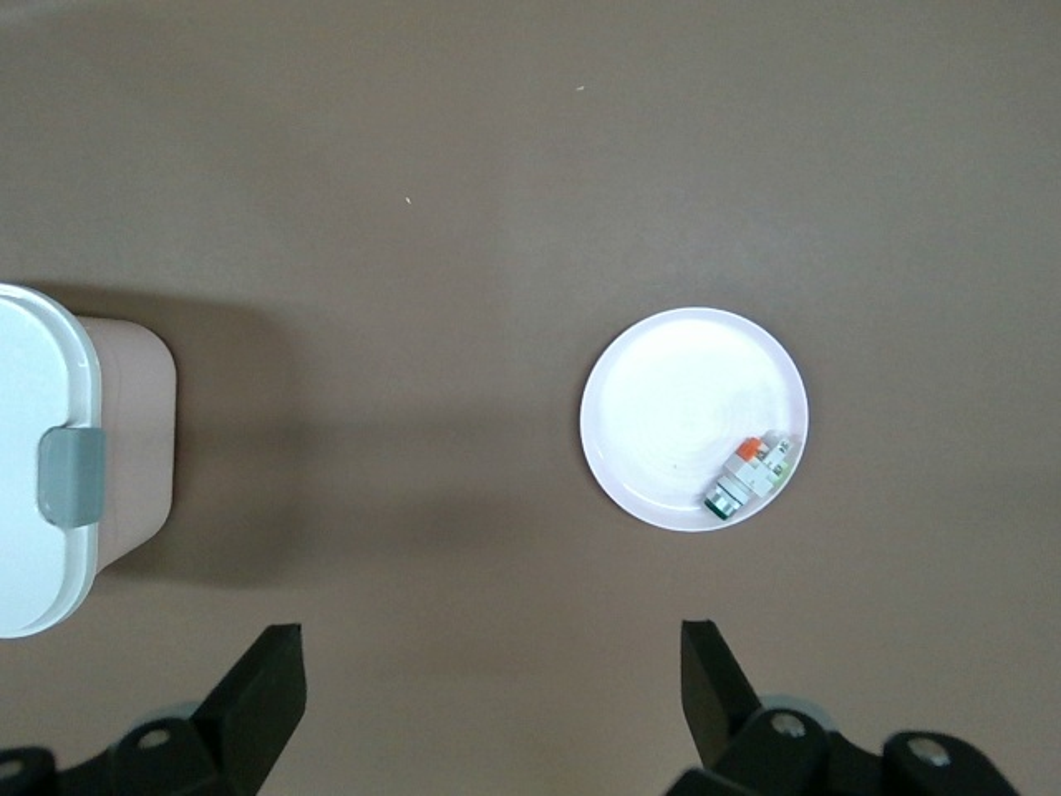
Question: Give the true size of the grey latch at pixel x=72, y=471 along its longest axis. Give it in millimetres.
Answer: Approx. 65mm.

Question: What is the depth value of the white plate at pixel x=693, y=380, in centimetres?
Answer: Approx. 53.6cm.

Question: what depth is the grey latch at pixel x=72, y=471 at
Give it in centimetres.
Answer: Approx. 40.8cm.

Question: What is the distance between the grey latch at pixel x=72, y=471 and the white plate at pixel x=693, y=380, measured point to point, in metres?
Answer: Approx. 0.453m.

